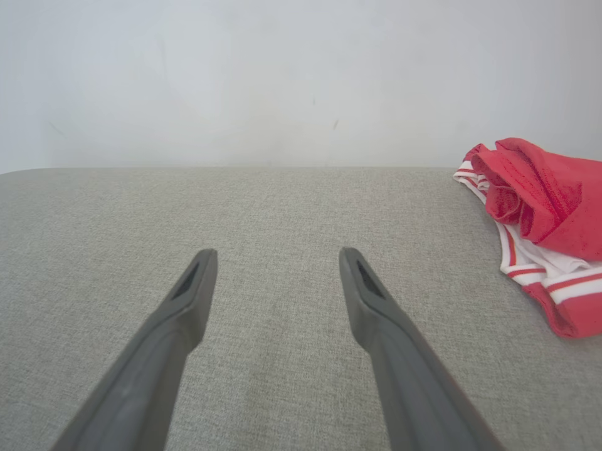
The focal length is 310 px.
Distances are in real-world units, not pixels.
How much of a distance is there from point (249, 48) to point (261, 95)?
0.063 metres

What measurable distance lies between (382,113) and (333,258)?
0.299 m

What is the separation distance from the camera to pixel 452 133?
0.425 metres

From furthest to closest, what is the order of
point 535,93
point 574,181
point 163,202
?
point 535,93
point 163,202
point 574,181

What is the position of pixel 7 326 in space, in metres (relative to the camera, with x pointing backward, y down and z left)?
(-0.184, 0.065, 0.188)

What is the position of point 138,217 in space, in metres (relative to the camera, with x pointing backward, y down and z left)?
(-0.271, -0.007, 0.146)

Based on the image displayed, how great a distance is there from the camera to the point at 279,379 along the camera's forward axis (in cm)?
14.6

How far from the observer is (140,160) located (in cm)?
55.9

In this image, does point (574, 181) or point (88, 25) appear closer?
point (574, 181)

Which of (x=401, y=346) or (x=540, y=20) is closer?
(x=401, y=346)

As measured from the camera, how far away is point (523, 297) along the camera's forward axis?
0.557 feet

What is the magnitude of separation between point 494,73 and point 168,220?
1.343 feet

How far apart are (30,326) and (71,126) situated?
1.688 feet

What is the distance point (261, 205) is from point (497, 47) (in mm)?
338

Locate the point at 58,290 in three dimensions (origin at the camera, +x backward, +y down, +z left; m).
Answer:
(-0.204, 0.046, 0.169)

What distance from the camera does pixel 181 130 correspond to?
1.664ft

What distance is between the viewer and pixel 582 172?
0.199m

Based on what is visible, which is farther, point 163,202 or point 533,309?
point 163,202

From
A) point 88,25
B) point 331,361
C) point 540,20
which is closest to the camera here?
point 331,361

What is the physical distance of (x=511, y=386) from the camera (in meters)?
0.135

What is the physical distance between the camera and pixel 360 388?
14.0cm

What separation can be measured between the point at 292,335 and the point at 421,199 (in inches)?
6.45

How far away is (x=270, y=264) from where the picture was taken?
0.677 ft
